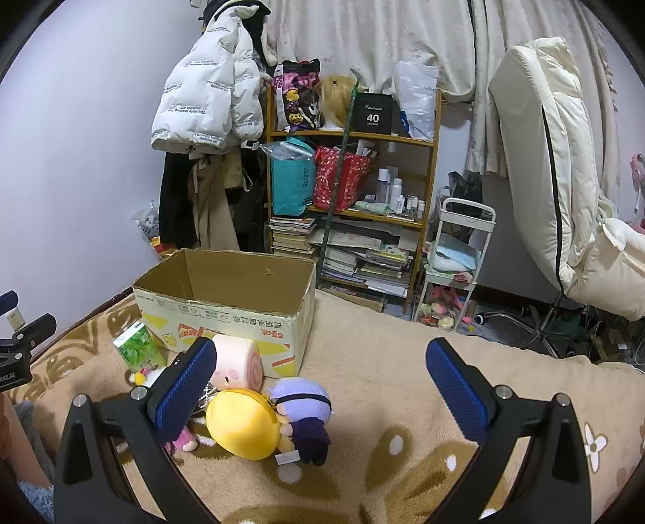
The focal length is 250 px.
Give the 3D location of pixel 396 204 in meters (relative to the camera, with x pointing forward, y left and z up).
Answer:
(0.991, -0.315, 0.266)

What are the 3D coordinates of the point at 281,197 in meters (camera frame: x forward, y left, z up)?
(1.010, 0.169, 0.295)

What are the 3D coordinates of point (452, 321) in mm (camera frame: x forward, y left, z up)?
(929, -549, -227)

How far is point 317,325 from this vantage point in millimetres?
416

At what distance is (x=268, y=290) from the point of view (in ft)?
1.349

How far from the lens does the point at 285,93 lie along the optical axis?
80.3 cm

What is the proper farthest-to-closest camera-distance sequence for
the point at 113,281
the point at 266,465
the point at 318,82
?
the point at 113,281 → the point at 318,82 → the point at 266,465

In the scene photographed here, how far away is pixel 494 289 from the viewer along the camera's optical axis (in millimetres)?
1129

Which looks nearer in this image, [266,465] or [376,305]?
[266,465]

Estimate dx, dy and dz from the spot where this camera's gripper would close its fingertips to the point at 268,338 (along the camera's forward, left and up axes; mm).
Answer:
(144, 61, -44)

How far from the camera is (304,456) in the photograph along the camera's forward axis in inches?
7.37

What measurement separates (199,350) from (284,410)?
17.2 cm

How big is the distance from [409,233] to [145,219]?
122.6cm

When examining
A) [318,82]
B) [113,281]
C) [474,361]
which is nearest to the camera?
[474,361]

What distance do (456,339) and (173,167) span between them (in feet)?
3.776

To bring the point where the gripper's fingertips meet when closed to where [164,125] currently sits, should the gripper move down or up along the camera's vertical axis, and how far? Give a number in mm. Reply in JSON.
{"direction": "up", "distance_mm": 501}

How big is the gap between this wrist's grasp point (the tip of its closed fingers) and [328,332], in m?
0.282

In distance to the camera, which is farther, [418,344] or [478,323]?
[478,323]

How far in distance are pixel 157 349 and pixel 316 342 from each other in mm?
244

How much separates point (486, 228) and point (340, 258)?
63.1cm

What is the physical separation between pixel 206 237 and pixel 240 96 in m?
0.668

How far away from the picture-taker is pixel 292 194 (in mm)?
987

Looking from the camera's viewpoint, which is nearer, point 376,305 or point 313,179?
point 313,179

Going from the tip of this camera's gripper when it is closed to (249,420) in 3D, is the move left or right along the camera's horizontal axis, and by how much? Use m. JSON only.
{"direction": "left", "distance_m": 0.072}

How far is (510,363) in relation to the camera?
12.65 inches

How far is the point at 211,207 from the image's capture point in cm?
104.9

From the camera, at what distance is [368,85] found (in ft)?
2.742
